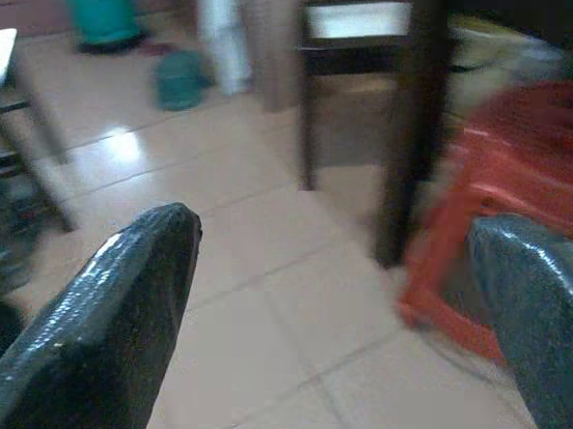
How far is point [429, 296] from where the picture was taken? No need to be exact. 78 centimetres
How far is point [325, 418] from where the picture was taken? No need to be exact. 78 centimetres
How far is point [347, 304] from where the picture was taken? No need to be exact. 93 centimetres
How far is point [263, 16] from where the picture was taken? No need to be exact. 128 centimetres
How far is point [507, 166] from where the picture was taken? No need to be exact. 55 centimetres
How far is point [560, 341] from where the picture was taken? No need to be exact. 7 centimetres
